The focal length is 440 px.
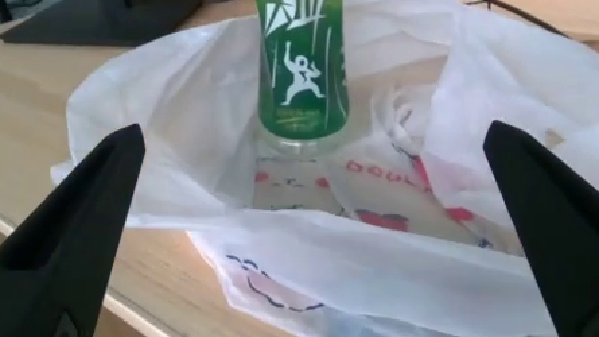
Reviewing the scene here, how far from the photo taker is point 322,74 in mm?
301

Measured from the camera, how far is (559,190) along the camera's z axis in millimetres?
91

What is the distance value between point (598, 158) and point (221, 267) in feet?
0.707

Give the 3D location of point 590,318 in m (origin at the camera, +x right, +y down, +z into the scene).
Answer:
(0.053, 0.027, 0.082)

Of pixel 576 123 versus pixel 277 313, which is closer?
pixel 277 313

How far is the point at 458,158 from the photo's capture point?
29.3 centimetres

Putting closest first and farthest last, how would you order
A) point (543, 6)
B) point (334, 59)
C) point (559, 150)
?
point (559, 150), point (334, 59), point (543, 6)

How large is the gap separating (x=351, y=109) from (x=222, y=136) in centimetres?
11.4

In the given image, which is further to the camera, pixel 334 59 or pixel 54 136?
pixel 54 136

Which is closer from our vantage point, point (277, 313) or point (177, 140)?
point (277, 313)

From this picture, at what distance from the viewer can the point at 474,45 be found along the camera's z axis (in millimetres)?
316

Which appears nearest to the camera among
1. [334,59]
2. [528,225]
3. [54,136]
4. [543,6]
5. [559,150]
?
[528,225]

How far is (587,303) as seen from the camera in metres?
0.083

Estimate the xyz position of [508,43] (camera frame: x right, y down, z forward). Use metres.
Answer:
(0.146, -0.088, 0.312)

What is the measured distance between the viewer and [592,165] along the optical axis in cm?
25.1

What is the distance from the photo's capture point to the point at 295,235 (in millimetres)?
210

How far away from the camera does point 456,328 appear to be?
0.195 m

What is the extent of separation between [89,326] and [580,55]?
32.2cm

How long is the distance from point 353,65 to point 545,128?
158mm

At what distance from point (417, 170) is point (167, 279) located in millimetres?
180

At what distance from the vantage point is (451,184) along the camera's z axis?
0.289m

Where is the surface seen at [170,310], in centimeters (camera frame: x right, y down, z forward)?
(-6.9, 7.5, 23.1)

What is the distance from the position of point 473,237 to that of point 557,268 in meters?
0.184
